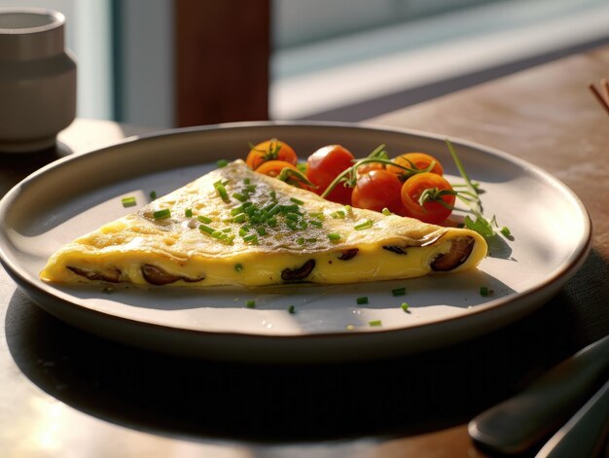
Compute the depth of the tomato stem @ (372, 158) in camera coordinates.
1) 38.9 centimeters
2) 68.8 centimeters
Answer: 2
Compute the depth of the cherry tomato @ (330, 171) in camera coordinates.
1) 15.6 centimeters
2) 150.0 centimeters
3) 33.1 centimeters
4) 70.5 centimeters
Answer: 4
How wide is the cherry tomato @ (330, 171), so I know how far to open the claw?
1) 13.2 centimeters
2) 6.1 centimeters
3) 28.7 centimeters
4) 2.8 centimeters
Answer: 4
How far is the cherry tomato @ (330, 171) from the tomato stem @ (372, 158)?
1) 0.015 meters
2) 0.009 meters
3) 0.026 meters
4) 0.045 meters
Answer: 3
